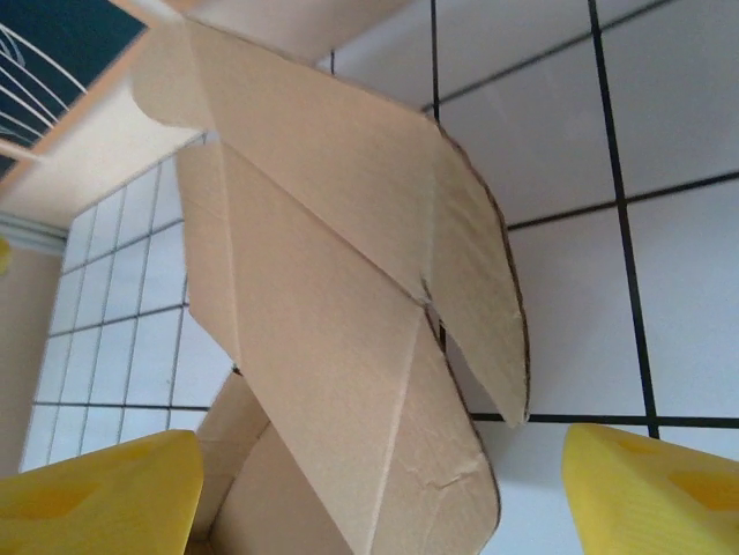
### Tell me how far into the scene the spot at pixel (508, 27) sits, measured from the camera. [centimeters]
~28.0 cm.

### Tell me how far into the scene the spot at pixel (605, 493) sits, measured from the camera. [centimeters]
~7.6 cm.

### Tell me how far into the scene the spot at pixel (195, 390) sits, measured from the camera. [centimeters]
~41.2 cm.

